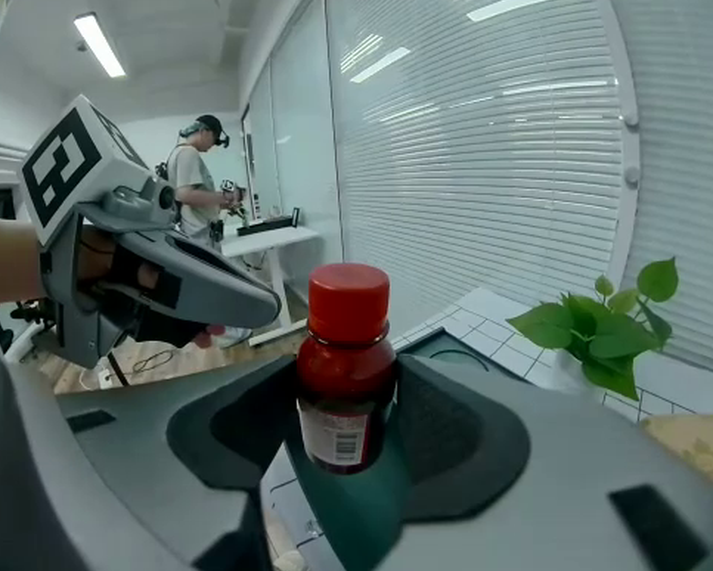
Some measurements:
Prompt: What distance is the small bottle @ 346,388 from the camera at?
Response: It's roughly 3.3 inches from the lens.

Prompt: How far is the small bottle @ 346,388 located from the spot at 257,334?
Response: Straight line: 71.2 inches.

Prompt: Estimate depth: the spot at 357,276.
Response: Approximately 3.3 inches.

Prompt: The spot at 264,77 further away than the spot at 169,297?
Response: Yes.

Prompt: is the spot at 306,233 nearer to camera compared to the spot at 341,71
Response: No.

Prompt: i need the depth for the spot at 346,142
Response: Its depth is about 37.3 inches.

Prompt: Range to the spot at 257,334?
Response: Roughly 66.2 inches from the viewpoint.

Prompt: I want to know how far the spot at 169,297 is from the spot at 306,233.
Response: About 56.9 inches.

